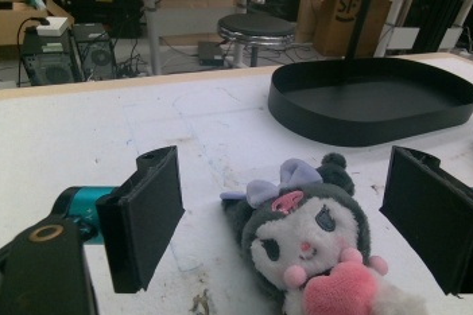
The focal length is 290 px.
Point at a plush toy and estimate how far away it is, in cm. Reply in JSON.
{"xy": [298, 218], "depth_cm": 14.3}
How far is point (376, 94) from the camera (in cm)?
40.7
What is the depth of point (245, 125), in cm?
30.5
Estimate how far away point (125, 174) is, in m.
0.230
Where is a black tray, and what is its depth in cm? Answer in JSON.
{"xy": [359, 102], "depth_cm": 38.0}
